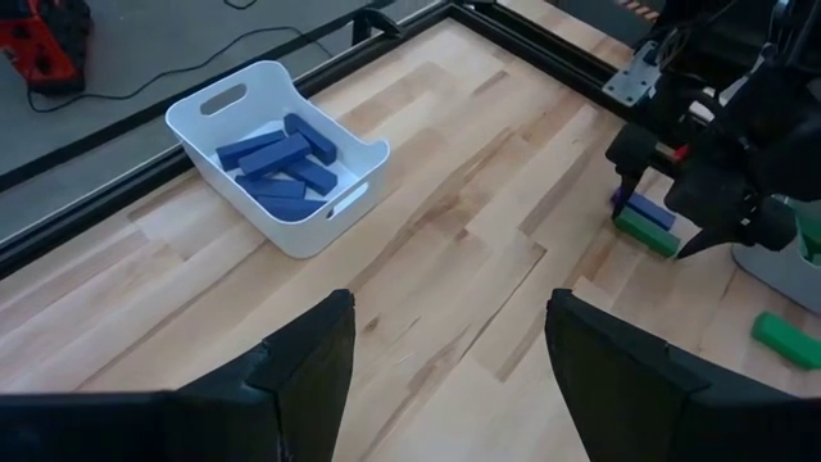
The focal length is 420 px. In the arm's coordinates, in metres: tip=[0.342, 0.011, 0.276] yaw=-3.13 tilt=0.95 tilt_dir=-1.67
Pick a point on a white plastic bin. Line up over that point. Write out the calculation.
White plastic bin: at (357, 195)
Spot straight below the gripper: (372, 446)
Error right in the picture ≈ -0.032 m
Error up in the picture ≈ 0.218 m
Picture right, in the arm's axes = (cos(yaw), sin(yaw)) = (cos(-3.13), sin(-3.13)) = (-1.000, -0.012)
Picture up, in the arm's axes = (-sin(yaw), cos(yaw)) = (0.012, -1.000)
Move = error right × picture right + error up × picture up = -0.032 × (-1.000, -0.012) + 0.218 × (0.012, -1.000) = (0.035, -0.218) m
New position = tip + move = (0.342, 0.011) + (0.035, -0.218) = (0.377, -0.207) m
Distance to move = √(0.035² + (-0.218)²) = 0.221 m
Lined up to begin with (within 0.02 m)? 0.221 ≥ 0.02, so no
